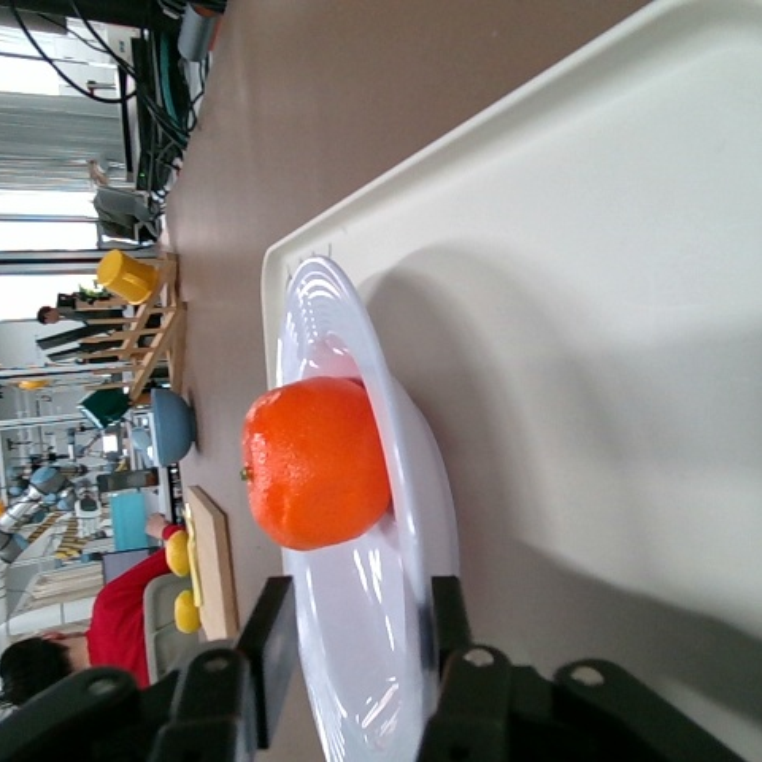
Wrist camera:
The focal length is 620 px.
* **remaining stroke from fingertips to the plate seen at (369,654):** 7.5 centimeters.
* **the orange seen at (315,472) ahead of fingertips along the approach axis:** 4.9 centimeters.
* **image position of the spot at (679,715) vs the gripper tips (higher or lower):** Lower.
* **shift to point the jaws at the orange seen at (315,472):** 1.8 centimeters to the left; 2.4 centimeters up.
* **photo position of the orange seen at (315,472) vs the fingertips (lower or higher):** Higher.
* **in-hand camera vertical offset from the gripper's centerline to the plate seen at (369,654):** 5.8 centimeters down.
